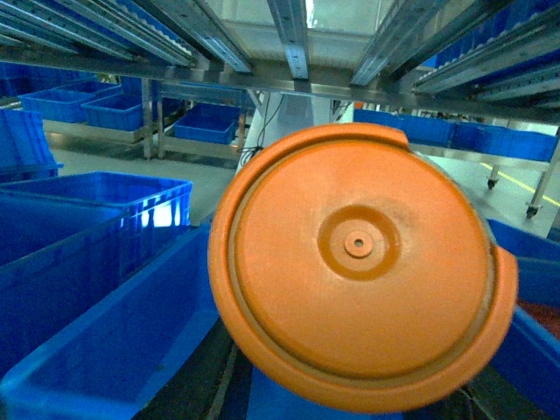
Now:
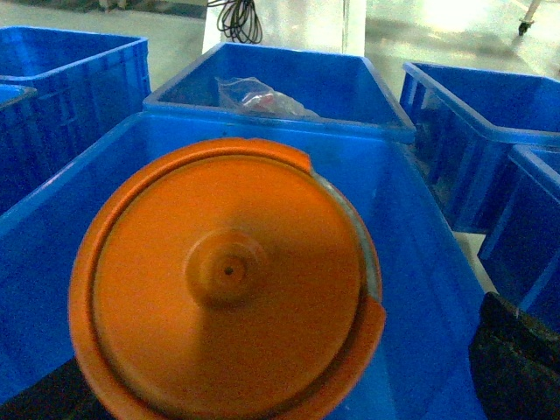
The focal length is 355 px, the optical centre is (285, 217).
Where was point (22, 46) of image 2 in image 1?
[99, 184]
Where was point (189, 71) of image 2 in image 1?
hidden
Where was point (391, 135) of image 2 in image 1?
hidden
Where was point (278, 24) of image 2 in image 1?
hidden
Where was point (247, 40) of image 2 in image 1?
hidden
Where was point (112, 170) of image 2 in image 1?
[180, 264]
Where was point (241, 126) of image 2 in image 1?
hidden
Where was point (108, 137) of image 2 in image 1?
[180, 243]
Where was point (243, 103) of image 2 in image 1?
hidden
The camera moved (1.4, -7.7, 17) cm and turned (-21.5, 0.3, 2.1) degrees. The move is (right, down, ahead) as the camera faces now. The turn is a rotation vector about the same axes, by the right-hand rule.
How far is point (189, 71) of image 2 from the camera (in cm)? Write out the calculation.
Match in image 1: hidden, so can't triangulate
Depth by eye ≈ 59.8 cm
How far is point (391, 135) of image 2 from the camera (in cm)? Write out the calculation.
Match in image 1: hidden, so can't triangulate
Depth by eye ≈ 43.5 cm
